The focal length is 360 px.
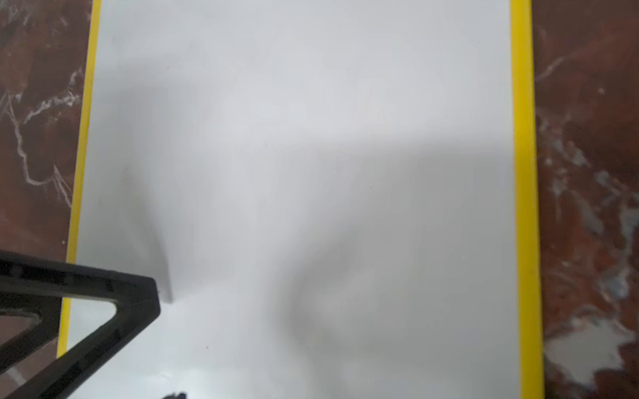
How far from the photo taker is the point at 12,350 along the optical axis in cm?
17.8

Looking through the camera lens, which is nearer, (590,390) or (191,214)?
(590,390)

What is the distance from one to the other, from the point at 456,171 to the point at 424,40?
4.2 cm

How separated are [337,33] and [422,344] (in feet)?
0.343

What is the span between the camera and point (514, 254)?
0.321 ft

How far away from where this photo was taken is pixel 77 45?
22.6cm

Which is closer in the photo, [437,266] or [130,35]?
[437,266]

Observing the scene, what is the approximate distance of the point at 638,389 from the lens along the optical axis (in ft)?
0.265

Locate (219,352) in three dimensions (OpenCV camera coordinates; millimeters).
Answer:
(-38, 56, 147)

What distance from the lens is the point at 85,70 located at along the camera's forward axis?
21.9 centimetres

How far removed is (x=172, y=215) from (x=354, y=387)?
0.340 feet

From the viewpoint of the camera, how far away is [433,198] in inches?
4.36

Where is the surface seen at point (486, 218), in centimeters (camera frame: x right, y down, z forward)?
(5.0, 0.5, 10.3)

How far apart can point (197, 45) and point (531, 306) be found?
165 mm

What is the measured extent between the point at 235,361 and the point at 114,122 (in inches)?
5.11

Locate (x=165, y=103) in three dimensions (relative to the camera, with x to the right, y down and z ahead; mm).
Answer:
(-69, -41, 178)

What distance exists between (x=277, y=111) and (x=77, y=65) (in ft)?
0.489

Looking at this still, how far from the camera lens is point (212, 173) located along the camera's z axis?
6.21 inches

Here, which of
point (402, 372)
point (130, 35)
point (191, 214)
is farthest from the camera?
point (130, 35)

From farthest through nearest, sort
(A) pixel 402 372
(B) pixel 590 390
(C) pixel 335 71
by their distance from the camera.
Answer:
(C) pixel 335 71 > (A) pixel 402 372 > (B) pixel 590 390

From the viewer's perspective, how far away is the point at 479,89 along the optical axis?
0.352 feet

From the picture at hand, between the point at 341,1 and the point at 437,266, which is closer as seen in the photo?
the point at 437,266

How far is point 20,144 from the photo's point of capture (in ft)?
0.807
